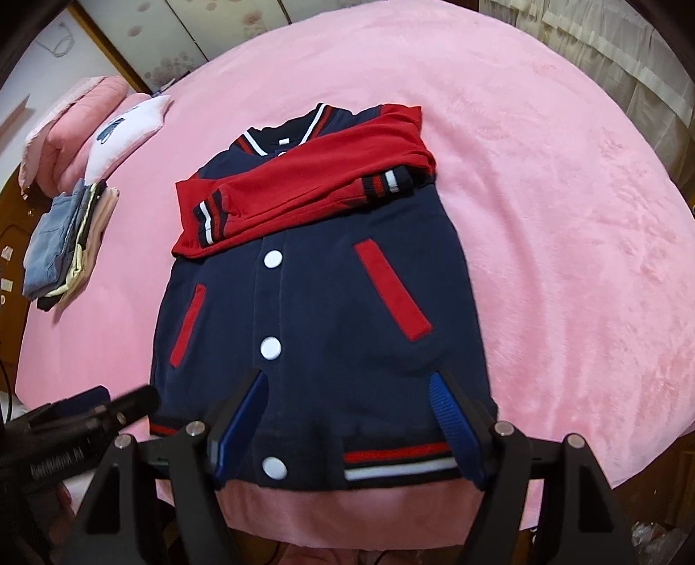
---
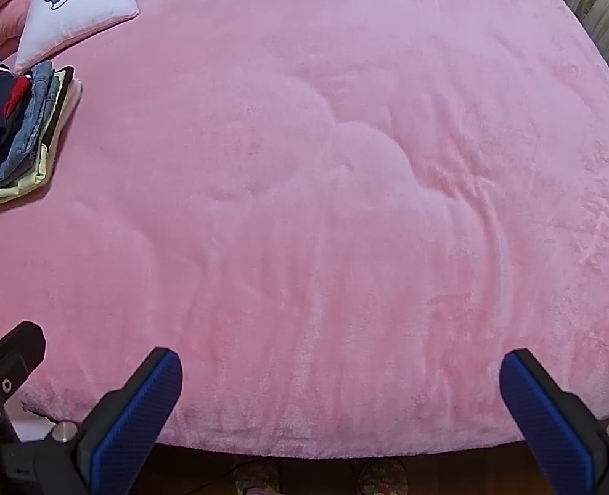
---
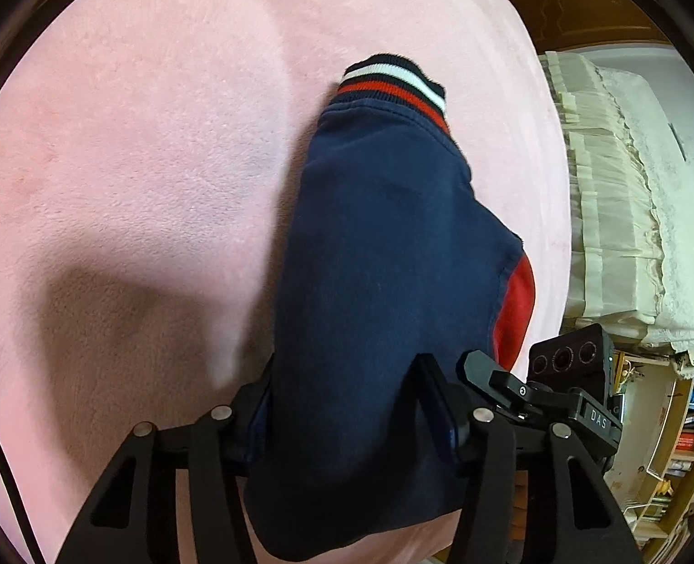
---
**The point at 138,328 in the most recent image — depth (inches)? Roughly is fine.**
I'd say 3 inches.

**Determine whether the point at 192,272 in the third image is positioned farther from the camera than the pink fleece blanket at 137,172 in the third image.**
Yes

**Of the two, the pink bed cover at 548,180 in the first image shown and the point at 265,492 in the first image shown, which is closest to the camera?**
The point at 265,492 in the first image shown is in front.

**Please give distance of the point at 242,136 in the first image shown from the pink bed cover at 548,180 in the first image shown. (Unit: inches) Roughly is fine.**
15 inches

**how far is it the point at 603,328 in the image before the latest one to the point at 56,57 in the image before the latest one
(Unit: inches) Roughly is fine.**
About 51 inches.

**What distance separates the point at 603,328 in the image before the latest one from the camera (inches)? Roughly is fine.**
Estimated at 14 inches.

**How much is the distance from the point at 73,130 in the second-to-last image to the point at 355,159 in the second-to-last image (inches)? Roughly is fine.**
approx 22 inches

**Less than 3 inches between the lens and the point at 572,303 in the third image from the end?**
No

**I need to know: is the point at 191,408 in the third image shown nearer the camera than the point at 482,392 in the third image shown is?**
Yes

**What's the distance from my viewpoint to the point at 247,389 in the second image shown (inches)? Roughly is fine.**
Around 16 inches.

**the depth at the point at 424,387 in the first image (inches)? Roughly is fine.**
Around 6 inches.

